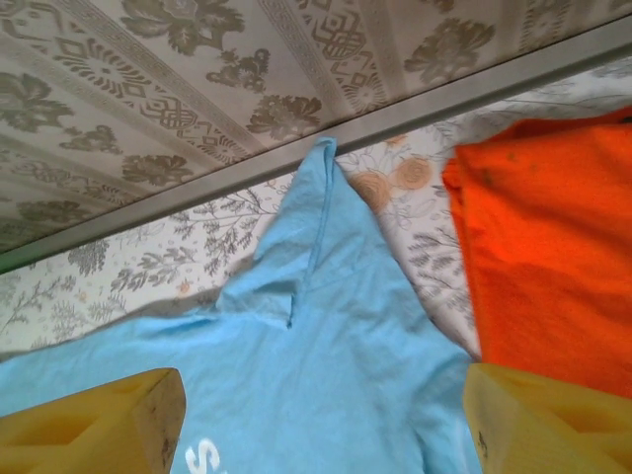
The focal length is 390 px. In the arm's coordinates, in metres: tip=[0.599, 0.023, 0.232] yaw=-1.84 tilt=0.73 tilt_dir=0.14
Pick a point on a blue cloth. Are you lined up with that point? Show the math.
Blue cloth: pixel (317, 367)
Going straight down, the gripper lands at: (417, 340)
Gap right in the image ≈ -0.081 m
Gap up in the image ≈ -0.021 m
Image right, in the arm's axes = (cos(yaw), sin(yaw)) = (cos(-1.84), sin(-1.84)) = (-0.266, -0.964)
Image up, in the arm's axes = (-sin(yaw), cos(yaw)) = (0.964, -0.266)
Move = gap right * image right + gap up * image up = -0.081 * (-0.266, -0.964) + (-0.021) * (0.964, -0.266) = (0.001, 0.084) m
Target = tip + move = (0.599, 0.023) + (0.001, 0.084) = (0.600, 0.107) m
Distance to move = sqrt(0.001^2 + 0.084^2) = 0.084 m
Lined up (within 0.02 m)? 0.084 >= 0.02, so no
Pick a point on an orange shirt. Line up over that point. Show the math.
Orange shirt: pixel (540, 193)
Going straight down, the gripper lands at: (417, 340)
Gap right in the image ≈ 0.090 m
Gap up in the image ≈ 0.093 m
Image right, in the arm's axes = (cos(yaw), sin(yaw)) = (cos(-1.84), sin(-1.84)) = (-0.266, -0.964)
Image up, in the arm's axes = (-sin(yaw), cos(yaw)) = (0.964, -0.266)
Move = gap right * image right + gap up * image up = 0.090 * (-0.266, -0.964) + 0.093 * (0.964, -0.266) = (0.066, -0.111) m
Target = tip + move = (0.599, 0.023) + (0.066, -0.111) = (0.665, -0.088) m
Distance to move = sqrt(0.066^2 + (-0.111)^2) = 0.129 m
Lined up to begin with (within 0.02 m)? 0.129 >= 0.02, so no
